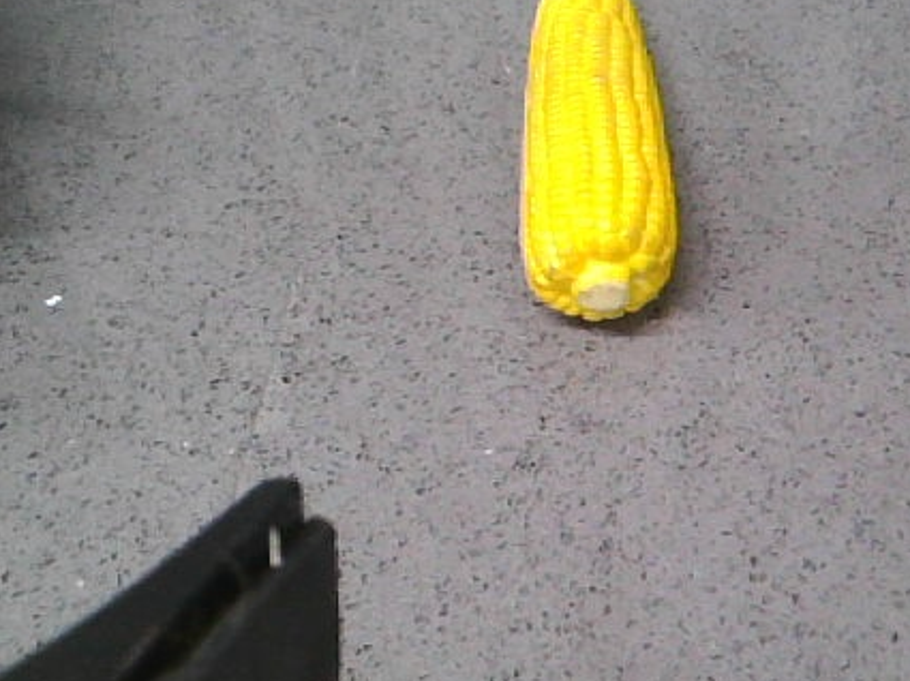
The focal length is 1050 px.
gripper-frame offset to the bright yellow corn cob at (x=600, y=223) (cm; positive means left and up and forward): +0.6, -3.3, +21.0
